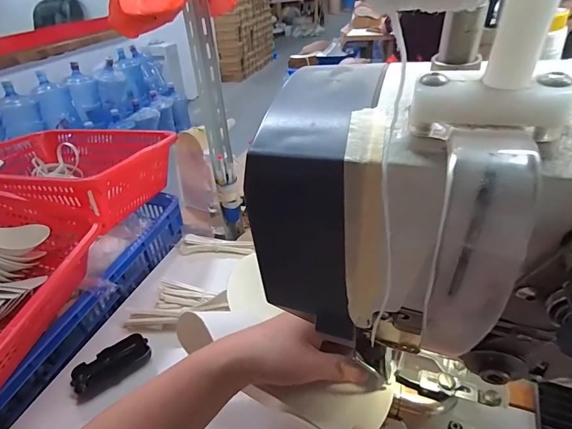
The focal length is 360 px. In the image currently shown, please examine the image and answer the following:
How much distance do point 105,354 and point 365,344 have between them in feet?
1.381

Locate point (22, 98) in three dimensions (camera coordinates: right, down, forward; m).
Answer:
(-1.520, -0.668, 1.922)

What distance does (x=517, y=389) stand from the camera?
0.469m

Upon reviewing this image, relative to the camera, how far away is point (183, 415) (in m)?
0.290

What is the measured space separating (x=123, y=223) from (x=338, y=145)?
2.489 feet

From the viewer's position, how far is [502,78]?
0.126 meters

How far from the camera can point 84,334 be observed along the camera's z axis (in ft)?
1.984

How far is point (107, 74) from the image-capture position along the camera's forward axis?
2.370 meters

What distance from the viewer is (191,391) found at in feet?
0.949

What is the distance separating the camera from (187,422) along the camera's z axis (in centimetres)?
29.4

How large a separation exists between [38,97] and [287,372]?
93.04 inches

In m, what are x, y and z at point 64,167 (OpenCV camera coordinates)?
(-0.572, -0.121, 0.873)

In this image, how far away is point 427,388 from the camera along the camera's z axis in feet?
0.977

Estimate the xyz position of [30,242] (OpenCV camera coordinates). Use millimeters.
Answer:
(-408, 45, 536)

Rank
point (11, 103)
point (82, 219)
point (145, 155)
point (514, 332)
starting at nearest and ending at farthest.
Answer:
point (514, 332) → point (82, 219) → point (145, 155) → point (11, 103)

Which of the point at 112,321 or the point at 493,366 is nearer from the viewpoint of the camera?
the point at 493,366

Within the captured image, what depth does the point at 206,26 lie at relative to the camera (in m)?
0.586

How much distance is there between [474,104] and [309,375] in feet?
0.791

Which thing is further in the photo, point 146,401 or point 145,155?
point 145,155

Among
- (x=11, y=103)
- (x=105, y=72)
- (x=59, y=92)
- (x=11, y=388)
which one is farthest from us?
(x=105, y=72)

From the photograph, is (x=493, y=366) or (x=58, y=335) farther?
(x=58, y=335)

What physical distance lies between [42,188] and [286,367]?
0.536 meters
